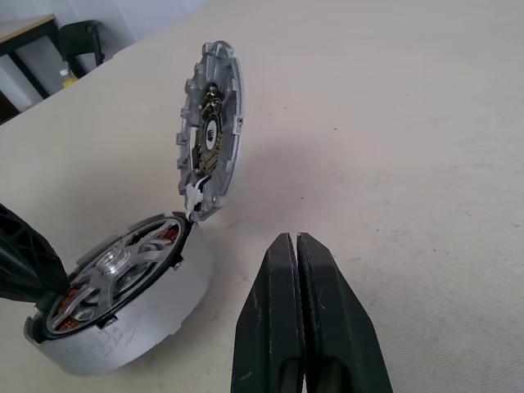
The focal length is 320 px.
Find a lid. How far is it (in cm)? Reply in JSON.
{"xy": [211, 114], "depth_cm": 15.7}
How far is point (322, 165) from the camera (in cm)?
21.9
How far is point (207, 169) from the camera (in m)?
0.153
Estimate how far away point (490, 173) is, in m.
0.172
